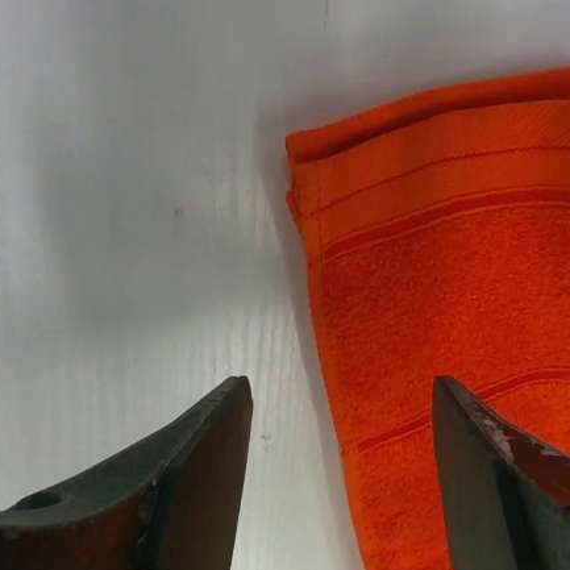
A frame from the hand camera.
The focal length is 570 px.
1. Is the gripper to the left of the orange-red towel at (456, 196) in the image?
[a] Yes [b] No
[a] Yes
2. How far does the TCP still need to travel forward to reach the level of the orange-red towel?
[a] 29.0 cm [b] 13.8 cm [c] 6.6 cm
[c] 6.6 cm
